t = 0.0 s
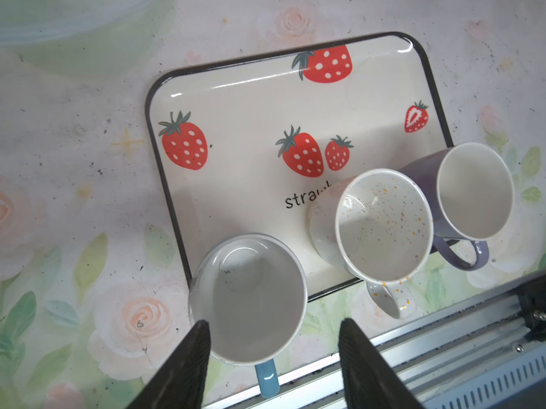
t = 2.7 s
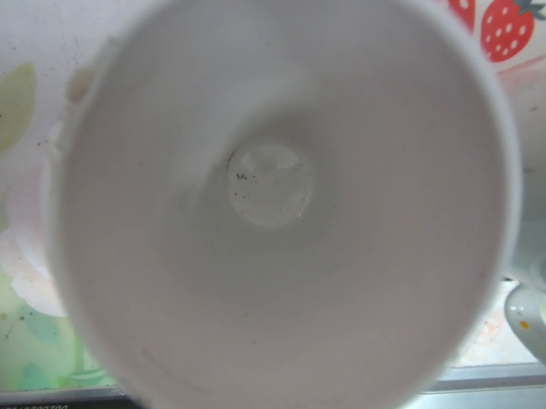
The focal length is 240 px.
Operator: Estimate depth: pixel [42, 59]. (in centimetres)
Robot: 13.2 centimetres.
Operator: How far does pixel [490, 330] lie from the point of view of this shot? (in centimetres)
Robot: 17.1 centimetres.
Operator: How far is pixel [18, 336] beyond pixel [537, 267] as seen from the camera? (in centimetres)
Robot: 8.0 centimetres.
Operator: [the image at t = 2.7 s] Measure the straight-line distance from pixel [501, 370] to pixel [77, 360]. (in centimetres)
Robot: 30.0 centimetres.
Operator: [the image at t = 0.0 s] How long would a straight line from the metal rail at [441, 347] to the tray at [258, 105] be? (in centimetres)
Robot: 37.0 centimetres.
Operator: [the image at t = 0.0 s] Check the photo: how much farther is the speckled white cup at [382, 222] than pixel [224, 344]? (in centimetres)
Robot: 9.3 centimetres.
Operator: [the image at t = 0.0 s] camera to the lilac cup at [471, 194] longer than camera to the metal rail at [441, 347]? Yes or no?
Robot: No.
